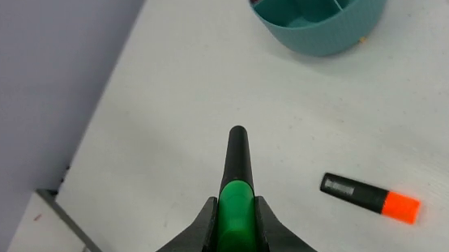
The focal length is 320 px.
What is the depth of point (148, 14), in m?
0.570
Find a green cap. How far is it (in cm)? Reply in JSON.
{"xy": [237, 230], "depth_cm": 11.0}
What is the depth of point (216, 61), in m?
0.486
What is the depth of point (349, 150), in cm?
37.9
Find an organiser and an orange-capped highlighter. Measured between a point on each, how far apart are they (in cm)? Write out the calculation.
Organiser: at (327, 6), depth ≈ 35.4 cm
Orange-capped highlighter: at (390, 203), depth ≈ 33.6 cm
Gap in the image plane ≈ 22.6 cm
Depth gap = 35.4 − 33.6 = 1.8 cm
Straight-line distance = √(gap in the image plane² + depth gap²) = √(22.6² + 1.8²) = 22.7 cm
